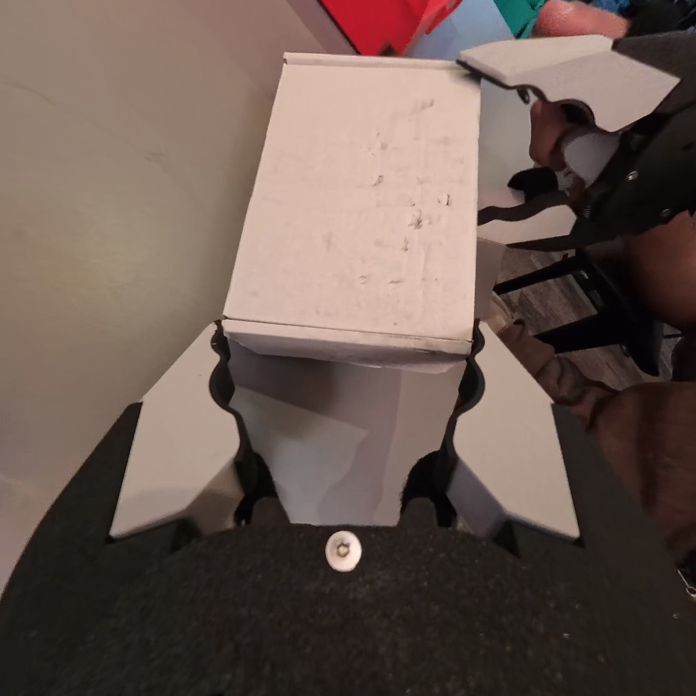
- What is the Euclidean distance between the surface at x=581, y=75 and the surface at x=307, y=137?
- Around 13.2 centimetres.
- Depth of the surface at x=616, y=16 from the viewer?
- Around 14.7 centimetres.
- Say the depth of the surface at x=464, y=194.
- Around 13.5 centimetres.
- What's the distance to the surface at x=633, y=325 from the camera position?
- Around 36.2 centimetres.
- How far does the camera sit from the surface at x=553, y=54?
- Around 13.4 centimetres.
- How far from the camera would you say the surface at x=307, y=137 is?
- Around 14.6 centimetres.
